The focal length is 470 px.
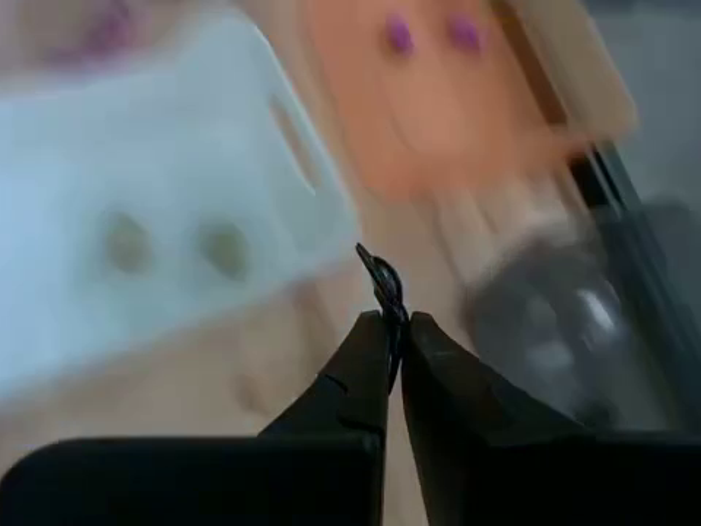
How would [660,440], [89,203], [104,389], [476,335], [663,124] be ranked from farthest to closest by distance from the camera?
[663,124], [476,335], [89,203], [104,389], [660,440]

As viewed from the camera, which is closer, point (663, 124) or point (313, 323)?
point (313, 323)

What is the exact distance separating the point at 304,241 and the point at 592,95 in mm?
241

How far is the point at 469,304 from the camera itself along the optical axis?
11.93 inches

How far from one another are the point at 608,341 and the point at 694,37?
2301 mm

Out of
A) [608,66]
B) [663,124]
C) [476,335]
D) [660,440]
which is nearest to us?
[660,440]

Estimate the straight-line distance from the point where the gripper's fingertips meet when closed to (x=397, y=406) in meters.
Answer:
0.174

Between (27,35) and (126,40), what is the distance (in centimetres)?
5.5

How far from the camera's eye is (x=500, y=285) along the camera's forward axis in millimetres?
315

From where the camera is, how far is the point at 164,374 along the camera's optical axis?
245 millimetres

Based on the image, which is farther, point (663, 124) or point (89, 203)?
point (663, 124)

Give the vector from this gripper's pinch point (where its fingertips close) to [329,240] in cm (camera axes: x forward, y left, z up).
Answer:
(11.8, 2.3, 2.8)

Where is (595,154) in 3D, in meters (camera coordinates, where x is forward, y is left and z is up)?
(0.351, -0.184, 0.082)

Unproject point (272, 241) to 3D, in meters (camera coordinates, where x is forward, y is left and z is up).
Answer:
(0.279, 0.045, 0.012)

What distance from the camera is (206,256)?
10.42 inches

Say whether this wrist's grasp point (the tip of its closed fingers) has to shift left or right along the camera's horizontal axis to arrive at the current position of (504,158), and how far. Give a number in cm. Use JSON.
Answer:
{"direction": "right", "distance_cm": 8.5}

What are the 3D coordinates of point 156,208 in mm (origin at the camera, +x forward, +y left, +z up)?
(268, 108, 31)

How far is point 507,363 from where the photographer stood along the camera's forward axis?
0.296 metres

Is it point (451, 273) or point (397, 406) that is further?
point (451, 273)

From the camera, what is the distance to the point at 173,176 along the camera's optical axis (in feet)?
0.906

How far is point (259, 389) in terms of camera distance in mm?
255

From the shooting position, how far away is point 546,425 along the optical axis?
0.060 meters

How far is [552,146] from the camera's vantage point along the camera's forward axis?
0.994 ft

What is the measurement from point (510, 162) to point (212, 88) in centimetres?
19.1

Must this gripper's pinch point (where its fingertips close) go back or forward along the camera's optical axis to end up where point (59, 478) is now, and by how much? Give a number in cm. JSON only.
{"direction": "back", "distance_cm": 7.5}

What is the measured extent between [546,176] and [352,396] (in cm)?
33.9

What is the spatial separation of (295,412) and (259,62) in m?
0.217
